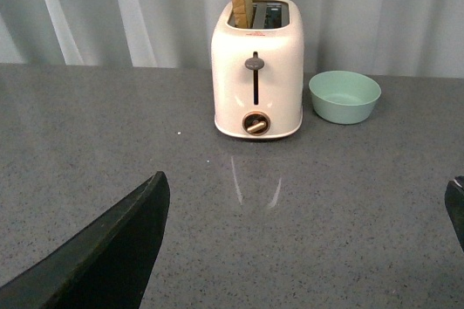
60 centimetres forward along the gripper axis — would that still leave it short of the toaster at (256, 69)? no
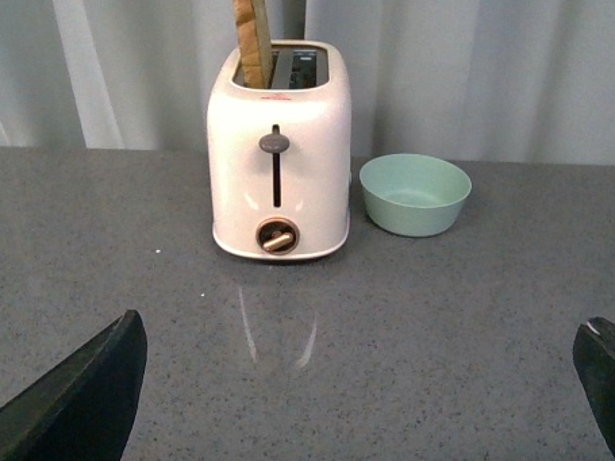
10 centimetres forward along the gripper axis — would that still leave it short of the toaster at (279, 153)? yes
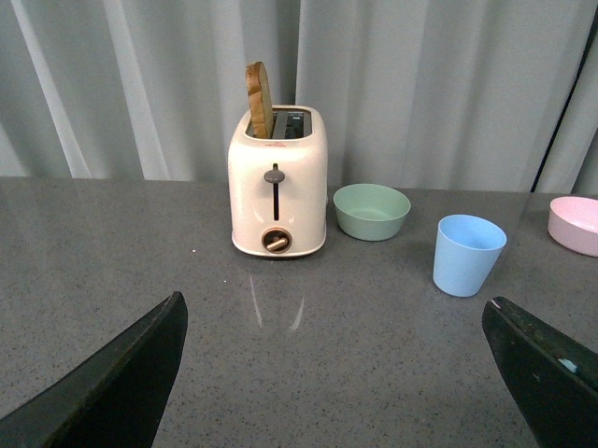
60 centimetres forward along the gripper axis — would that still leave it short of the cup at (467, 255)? no
